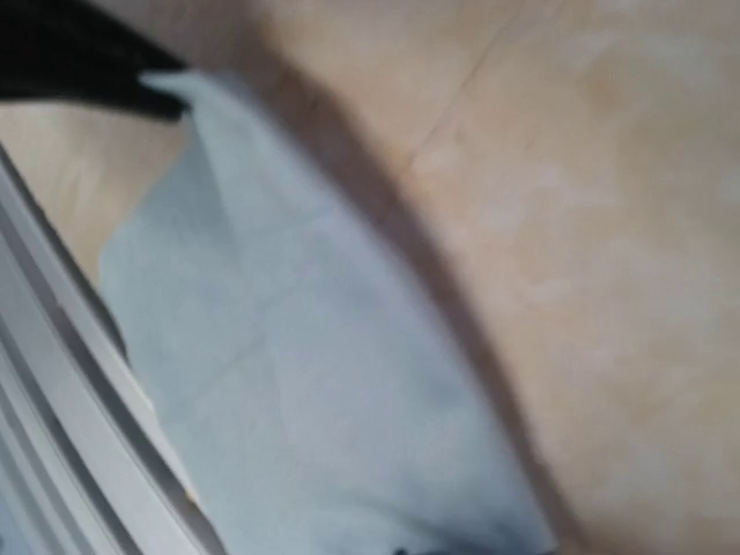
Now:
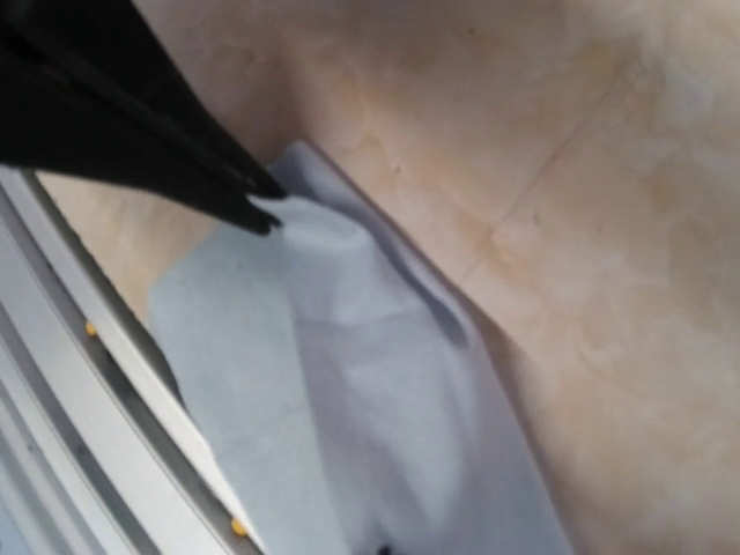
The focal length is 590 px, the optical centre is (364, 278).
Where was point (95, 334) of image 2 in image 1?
[60, 306]
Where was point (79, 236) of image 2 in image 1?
[43, 210]
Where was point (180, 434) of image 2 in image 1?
[131, 399]
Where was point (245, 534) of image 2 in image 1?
[193, 502]
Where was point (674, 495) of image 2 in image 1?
[633, 457]
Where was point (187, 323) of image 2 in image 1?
[132, 286]
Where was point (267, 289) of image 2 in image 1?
[199, 244]
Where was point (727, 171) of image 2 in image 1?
[682, 59]
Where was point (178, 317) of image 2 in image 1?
[125, 281]
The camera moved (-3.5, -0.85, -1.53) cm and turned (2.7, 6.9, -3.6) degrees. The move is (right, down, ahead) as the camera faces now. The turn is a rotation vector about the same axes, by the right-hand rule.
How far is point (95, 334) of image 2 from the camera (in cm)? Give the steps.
Same point in image 1: (60, 306)
Lens distortion: too large to triangulate
Estimated depth ≈ 19.1 cm
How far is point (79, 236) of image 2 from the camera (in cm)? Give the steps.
Same point in image 1: (43, 210)
Lens distortion: too large to triangulate
Estimated depth ≈ 19.8 cm
